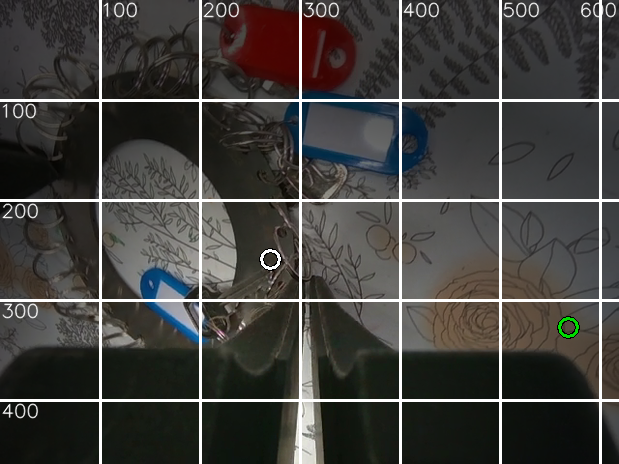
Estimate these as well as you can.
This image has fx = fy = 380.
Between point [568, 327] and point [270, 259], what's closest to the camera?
Point [568, 327]

